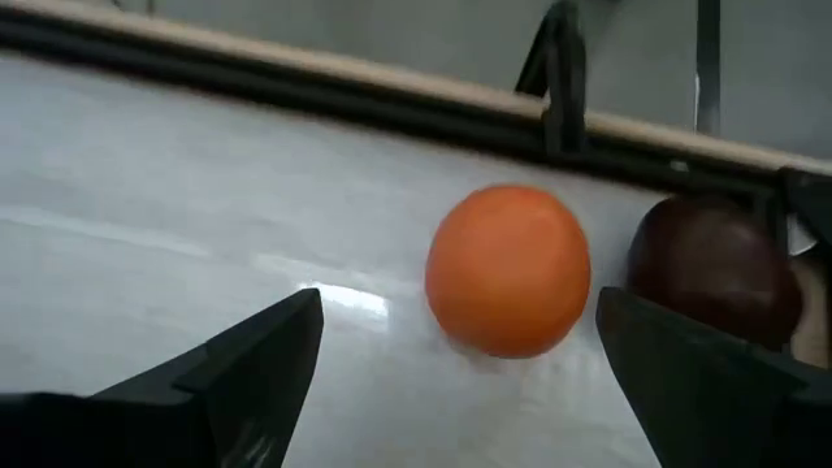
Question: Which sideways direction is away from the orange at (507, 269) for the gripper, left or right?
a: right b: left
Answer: b

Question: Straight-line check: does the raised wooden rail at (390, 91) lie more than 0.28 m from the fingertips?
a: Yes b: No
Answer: b

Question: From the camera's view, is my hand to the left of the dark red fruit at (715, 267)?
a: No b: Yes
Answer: b

